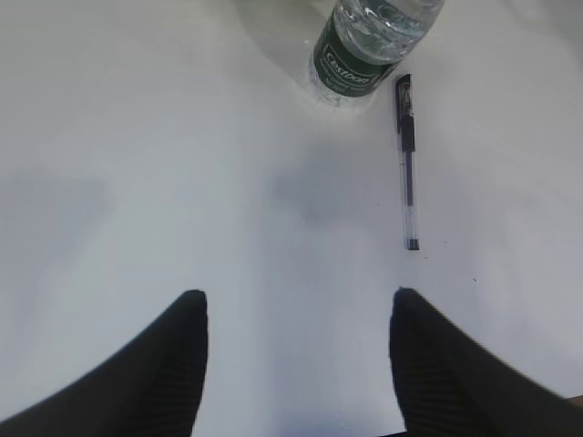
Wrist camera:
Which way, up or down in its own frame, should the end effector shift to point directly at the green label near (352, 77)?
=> Shift up.
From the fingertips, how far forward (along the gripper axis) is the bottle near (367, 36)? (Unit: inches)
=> 7.9in.
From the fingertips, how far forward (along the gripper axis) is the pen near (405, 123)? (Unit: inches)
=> 11.1in.
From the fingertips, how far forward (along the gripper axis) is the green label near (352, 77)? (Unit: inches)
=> 9.1in.
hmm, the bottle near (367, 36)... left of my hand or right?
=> I'd say right.
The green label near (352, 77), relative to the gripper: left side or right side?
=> I'd say right.
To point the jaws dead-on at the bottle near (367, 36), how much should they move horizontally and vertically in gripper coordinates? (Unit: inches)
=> Move the gripper 1.7in right and 2.7in up.
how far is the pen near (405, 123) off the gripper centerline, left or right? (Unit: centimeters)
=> 9.3cm right, approximately.
